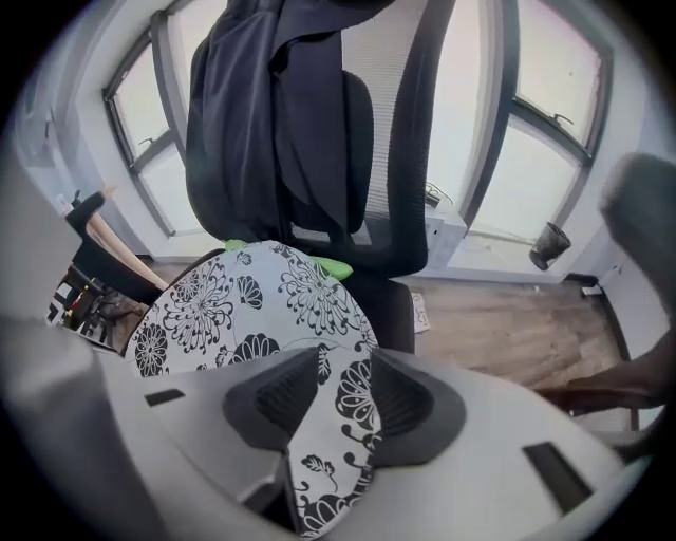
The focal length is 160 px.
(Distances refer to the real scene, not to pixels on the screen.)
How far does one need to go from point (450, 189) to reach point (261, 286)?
95.3 centimetres

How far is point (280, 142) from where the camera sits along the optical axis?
0.15m

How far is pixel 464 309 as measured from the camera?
2.110ft

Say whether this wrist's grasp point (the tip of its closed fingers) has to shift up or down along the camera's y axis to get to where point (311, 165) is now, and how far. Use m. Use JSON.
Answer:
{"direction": "up", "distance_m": 0.165}

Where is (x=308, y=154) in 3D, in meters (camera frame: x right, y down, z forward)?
(-0.033, -0.123, 0.146)

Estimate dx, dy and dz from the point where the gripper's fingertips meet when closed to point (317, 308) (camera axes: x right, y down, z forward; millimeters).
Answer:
(-18, -11, 68)

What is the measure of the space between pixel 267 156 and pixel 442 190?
2.845 ft

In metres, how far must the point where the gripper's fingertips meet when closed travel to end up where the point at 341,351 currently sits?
0.04

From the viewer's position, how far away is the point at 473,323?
59.1cm

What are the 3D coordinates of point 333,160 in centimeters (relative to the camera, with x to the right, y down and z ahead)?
(-0.7, -11.1, 14.3)

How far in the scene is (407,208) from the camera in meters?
0.15

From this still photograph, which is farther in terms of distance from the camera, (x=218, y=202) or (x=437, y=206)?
(x=437, y=206)

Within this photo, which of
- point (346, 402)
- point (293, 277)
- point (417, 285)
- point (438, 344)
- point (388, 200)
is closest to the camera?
point (346, 402)

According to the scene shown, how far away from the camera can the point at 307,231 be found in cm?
22.4

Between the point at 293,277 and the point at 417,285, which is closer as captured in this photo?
the point at 293,277

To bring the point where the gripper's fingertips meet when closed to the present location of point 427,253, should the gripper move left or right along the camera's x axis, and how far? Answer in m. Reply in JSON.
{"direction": "right", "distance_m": 0.121}

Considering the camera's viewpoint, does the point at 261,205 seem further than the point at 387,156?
Yes

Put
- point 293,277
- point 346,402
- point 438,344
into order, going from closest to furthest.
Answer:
point 346,402 < point 293,277 < point 438,344

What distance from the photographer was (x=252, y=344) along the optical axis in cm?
16.9

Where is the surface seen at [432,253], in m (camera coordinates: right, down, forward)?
(0.404, -0.074, 0.637)

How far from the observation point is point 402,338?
17.7 cm

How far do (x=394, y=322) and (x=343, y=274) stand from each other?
8.9 cm

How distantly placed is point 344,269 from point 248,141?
215mm

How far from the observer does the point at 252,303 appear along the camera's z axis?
0.20m

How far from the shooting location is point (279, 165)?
0.566 ft

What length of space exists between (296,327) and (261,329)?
0.160 ft

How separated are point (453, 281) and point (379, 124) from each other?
86.4 centimetres
